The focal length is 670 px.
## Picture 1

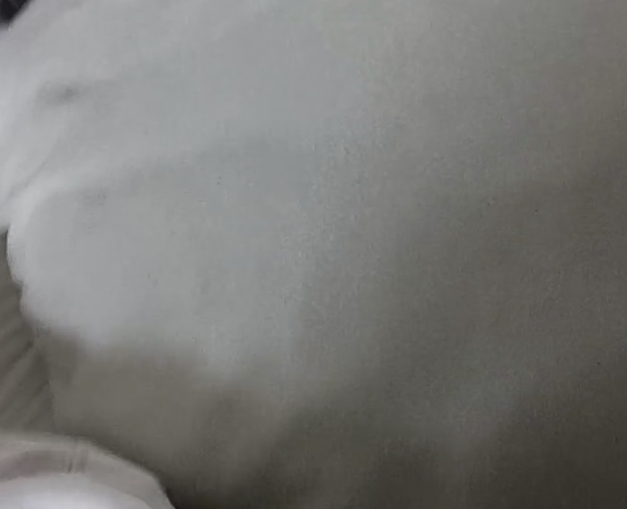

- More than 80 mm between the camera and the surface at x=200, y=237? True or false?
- True
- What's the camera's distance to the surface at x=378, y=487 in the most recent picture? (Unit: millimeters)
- The scene depth at the surface at x=378, y=487 in the most recent picture is 129 mm.
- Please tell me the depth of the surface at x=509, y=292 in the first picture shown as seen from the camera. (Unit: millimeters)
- Along the camera's viewing axis, the surface at x=509, y=292 in the first picture shown is 125 mm out.
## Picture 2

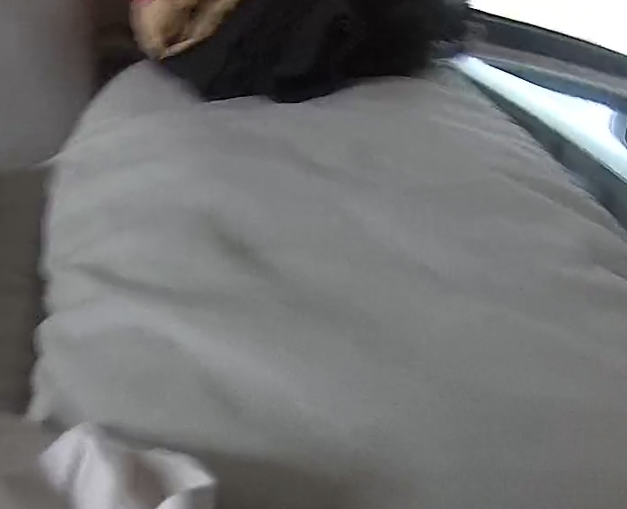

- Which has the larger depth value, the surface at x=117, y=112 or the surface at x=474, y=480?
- Of the surface at x=117, y=112 and the surface at x=474, y=480, the one sitting further away is the surface at x=117, y=112.
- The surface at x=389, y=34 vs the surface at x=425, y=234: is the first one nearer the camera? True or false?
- False
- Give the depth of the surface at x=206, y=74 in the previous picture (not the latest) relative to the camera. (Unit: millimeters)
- From the lens, the surface at x=206, y=74 in the previous picture (not the latest) is about 219 mm away.
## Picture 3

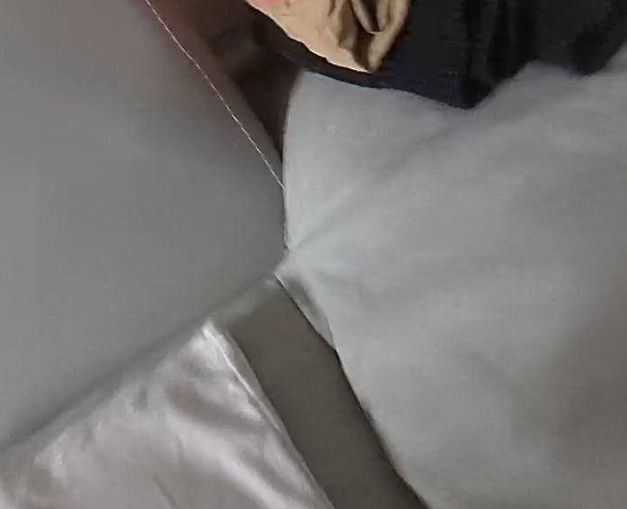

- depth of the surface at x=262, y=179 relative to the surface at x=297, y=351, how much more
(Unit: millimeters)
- The additional distance from the camera to the surface at x=262, y=179, beyond the surface at x=297, y=351, is 55 mm.
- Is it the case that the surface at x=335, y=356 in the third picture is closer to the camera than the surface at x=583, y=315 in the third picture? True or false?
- False
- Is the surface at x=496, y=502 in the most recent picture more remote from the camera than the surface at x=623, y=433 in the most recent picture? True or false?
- True
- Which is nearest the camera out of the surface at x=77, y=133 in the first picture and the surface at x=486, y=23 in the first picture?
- Of the two, the surface at x=77, y=133 in the first picture and the surface at x=486, y=23 in the first picture, the one nearest the camera is the surface at x=486, y=23 in the first picture.
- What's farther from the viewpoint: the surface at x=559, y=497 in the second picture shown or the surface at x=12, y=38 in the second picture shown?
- Ranking the surface at x=559, y=497 in the second picture shown and the surface at x=12, y=38 in the second picture shown by depth, the farther comes out as the surface at x=12, y=38 in the second picture shown.
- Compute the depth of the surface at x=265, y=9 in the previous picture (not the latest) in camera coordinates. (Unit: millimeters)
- Looking through the camera, the surface at x=265, y=9 in the previous picture (not the latest) is about 409 mm away.
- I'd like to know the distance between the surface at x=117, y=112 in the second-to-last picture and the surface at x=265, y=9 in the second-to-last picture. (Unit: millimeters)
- The actual distance between the surface at x=117, y=112 in the second-to-last picture and the surface at x=265, y=9 in the second-to-last picture is close to 125 mm.
